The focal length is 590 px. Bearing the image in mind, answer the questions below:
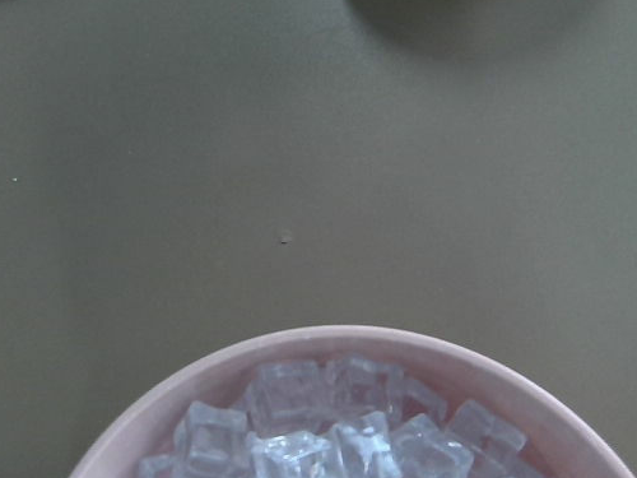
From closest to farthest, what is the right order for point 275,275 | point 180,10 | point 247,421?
point 247,421, point 275,275, point 180,10

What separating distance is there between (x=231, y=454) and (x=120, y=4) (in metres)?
0.237

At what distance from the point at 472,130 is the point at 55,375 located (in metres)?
0.235

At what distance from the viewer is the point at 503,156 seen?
0.947ft

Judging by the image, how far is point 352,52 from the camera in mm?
299

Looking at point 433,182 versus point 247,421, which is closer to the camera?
point 247,421

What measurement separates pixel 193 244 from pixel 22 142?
0.349ft

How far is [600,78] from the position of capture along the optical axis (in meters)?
0.293

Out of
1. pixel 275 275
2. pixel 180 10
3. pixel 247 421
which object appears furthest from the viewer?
pixel 180 10

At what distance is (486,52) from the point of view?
297 millimetres

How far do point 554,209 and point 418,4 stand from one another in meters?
0.123

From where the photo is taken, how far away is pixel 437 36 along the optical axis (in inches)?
11.76

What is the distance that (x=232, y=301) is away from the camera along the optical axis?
0.930 feet

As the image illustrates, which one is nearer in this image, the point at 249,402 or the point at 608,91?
the point at 249,402

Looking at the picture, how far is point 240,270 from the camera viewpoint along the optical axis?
285 mm

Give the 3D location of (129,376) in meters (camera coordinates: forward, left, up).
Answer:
(0.280, 0.091, -0.066)

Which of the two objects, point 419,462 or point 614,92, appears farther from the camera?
point 614,92

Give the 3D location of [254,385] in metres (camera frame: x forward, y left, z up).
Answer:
(0.204, 0.022, -0.051)

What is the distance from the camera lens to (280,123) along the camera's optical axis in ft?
0.969

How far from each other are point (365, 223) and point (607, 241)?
0.113 meters

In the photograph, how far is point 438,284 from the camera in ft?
0.922

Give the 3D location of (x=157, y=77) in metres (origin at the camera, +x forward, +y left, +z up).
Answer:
(0.301, 0.083, 0.084)

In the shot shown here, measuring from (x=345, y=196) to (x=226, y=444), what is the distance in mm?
133
